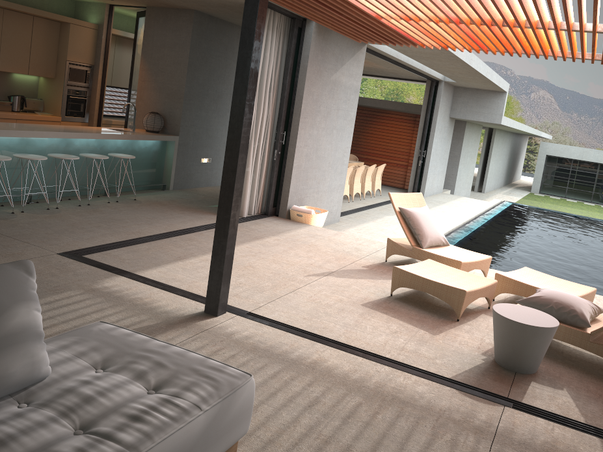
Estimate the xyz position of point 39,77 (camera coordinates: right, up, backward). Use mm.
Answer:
(-4541, 2567, -9835)

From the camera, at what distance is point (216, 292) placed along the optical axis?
4414 mm

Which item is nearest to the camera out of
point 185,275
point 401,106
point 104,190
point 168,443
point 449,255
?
point 168,443

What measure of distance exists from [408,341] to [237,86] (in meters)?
2.36

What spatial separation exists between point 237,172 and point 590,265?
26.8 feet

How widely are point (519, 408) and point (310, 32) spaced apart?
6.05 meters

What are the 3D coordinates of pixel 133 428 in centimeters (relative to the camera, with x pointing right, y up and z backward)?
(-61, -74, -218)

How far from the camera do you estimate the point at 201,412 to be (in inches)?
93.6

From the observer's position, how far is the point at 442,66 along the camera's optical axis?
39.0 feet

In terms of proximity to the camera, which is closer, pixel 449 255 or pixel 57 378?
pixel 57 378

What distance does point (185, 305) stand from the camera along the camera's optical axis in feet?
15.0

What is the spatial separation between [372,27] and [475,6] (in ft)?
7.21

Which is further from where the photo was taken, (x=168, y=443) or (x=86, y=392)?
(x=86, y=392)

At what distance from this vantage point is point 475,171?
135 ft

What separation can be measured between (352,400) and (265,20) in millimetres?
2652

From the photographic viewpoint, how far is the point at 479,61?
1166 cm

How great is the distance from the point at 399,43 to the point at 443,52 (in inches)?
75.5

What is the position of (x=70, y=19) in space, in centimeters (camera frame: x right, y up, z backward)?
(-385, 343, -936)

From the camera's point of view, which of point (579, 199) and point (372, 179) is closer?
point (372, 179)

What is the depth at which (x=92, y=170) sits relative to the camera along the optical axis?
8122 millimetres

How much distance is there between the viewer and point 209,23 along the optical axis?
939 cm

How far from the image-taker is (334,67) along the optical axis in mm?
9017

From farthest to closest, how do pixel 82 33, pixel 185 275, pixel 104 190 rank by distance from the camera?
pixel 82 33, pixel 104 190, pixel 185 275
